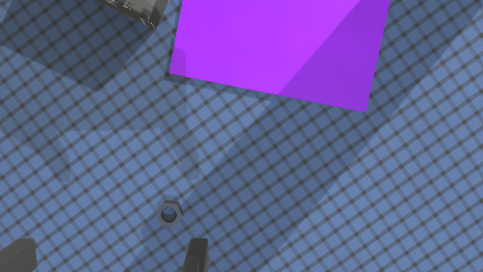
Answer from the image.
Determine if the tile seen at <288, 9> is positioned left of the end effector. (Y/N)

N

Determine if the nut seen at <169, 222> is positioned left of the end effector. (Y/N)

N

Determine if the spot at pixel <24, 23> is positioned left of the end effector. (Y/N)

Y

Determine if the spot at pixel <288, 16> is positioned left of the end effector. (Y/N)

N

